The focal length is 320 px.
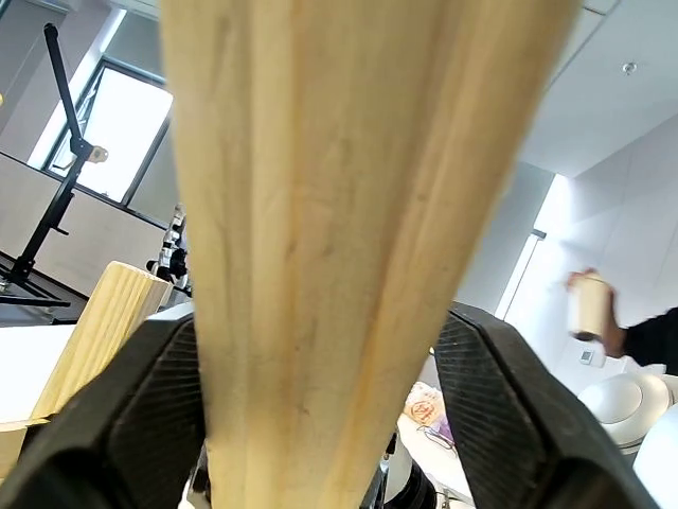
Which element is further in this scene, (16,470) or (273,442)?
(273,442)

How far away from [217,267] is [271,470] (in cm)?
5.0

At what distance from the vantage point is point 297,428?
0.066 metres

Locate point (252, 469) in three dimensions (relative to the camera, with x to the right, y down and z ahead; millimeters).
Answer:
(-19, 43, 73)

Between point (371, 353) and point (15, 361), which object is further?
point (15, 361)

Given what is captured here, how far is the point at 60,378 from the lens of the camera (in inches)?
7.49

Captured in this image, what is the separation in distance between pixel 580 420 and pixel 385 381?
1.26 inches

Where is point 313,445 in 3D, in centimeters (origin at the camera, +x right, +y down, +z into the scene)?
(-0.6, 3.6, 6.9)

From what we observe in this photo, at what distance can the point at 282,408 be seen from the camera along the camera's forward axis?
6.3cm

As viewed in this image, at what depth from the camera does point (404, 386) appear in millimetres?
62

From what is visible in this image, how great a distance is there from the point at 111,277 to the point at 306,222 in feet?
0.702

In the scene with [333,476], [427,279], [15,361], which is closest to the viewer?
[427,279]

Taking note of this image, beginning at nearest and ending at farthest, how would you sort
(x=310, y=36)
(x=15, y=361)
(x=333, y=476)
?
(x=310, y=36), (x=333, y=476), (x=15, y=361)

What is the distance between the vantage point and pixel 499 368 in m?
0.061

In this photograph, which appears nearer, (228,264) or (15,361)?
(228,264)

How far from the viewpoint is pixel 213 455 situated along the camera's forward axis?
0.073 metres

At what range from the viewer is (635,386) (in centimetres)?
24.4

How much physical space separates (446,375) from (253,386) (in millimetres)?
48

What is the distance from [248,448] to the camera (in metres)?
0.069

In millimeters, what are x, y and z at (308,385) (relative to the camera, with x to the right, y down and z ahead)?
(-6, 20, 60)

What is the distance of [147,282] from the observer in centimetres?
21.0
